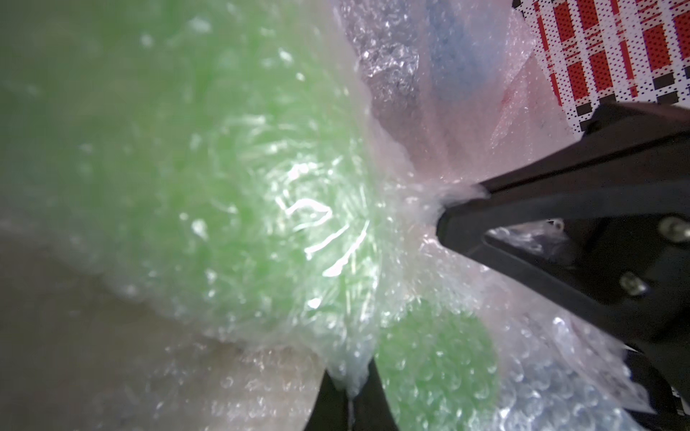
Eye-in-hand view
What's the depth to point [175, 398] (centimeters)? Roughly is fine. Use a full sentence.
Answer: The distance between the camera and point [175, 398] comes out to 9 centimetres.
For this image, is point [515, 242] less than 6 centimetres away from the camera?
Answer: no
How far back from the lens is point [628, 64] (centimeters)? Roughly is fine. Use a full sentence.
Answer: Seen from the camera, point [628, 64] lies at a depth of 44 centimetres.
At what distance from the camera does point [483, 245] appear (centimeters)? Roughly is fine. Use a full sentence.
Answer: Along the camera's viewing axis, point [483, 245] is 9 centimetres out.
